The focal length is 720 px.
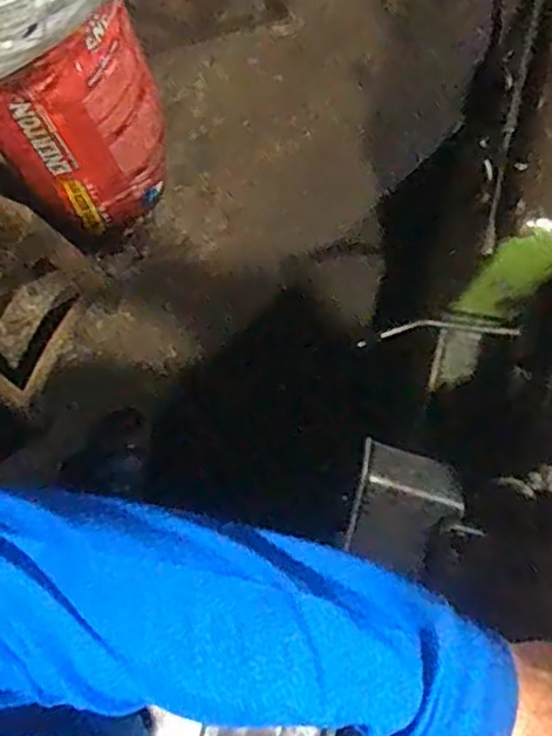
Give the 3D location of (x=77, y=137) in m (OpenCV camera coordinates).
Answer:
(-0.360, -0.420, 1.269)

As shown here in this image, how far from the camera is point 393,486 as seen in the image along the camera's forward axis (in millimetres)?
704

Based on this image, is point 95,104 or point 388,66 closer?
point 95,104

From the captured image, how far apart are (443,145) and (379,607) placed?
4.615 ft

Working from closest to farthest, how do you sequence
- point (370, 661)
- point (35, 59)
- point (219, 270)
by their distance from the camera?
point (370, 661), point (35, 59), point (219, 270)

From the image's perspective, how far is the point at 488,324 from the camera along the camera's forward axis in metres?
1.042

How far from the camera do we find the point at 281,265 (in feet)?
5.509

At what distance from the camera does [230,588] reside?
0.383 m

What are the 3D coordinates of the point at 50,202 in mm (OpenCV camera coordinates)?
(-466, -346, 1462)

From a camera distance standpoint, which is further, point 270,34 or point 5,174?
point 270,34

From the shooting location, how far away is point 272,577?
39.0 centimetres

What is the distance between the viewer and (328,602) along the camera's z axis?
0.393m

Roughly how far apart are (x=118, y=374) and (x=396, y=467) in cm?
99.3

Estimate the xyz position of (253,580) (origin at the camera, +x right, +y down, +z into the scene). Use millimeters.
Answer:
(-11, 107, 387)

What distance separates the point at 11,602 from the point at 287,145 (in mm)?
1558

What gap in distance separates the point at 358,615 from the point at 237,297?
1.322 m

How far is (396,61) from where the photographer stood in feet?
5.553

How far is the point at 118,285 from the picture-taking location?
160.5cm

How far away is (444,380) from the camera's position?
3.717ft

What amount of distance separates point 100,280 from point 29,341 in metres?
0.207

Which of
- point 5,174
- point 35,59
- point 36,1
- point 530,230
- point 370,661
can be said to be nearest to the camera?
point 370,661

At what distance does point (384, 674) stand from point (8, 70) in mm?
1050

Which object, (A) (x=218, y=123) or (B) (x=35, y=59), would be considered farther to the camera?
(A) (x=218, y=123)
